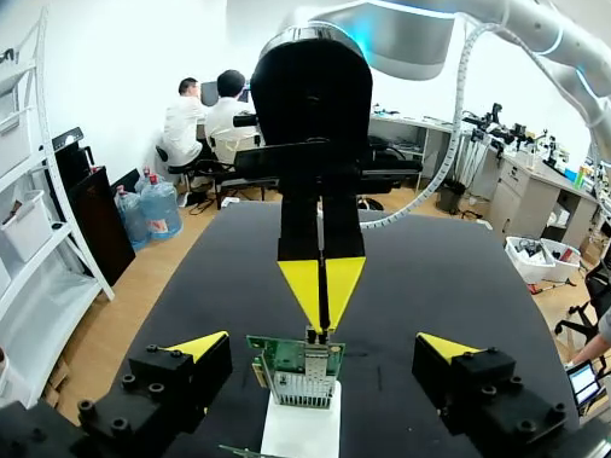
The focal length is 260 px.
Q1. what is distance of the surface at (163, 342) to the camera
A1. Approximately 1.0 feet

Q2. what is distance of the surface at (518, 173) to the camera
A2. Approximately 4.3 feet

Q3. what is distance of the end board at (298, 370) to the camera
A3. Approximately 0.6 feet

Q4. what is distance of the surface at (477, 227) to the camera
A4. Approximately 1.8 feet

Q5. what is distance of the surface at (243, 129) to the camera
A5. Approximately 5.7 feet

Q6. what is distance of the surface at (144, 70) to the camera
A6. Approximately 5.6 feet

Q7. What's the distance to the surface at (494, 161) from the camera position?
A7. Approximately 6.1 feet

